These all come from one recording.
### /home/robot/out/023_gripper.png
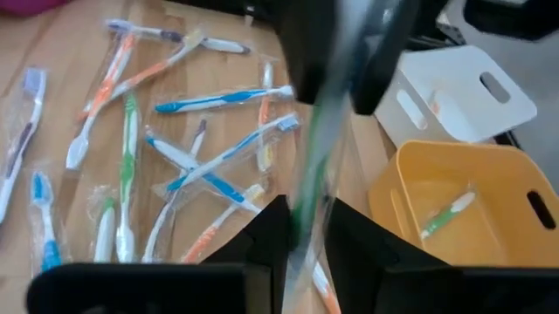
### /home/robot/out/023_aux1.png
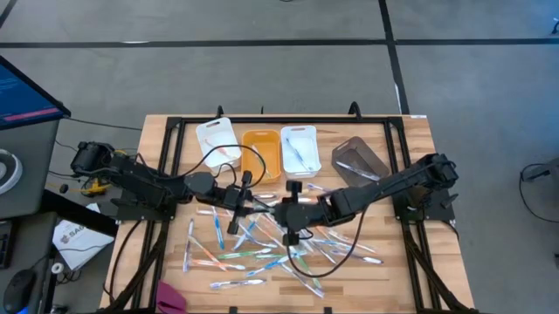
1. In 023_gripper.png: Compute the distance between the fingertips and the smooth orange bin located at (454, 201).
13.4 inches
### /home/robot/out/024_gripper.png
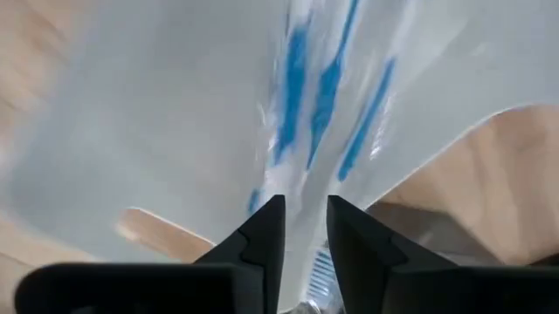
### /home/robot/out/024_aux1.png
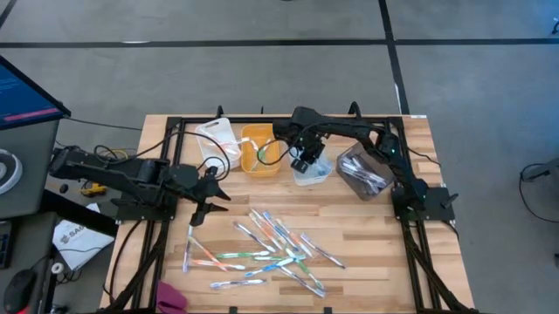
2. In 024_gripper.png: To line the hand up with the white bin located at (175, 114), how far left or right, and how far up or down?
left by 2.8 inches, up by 0.8 inches
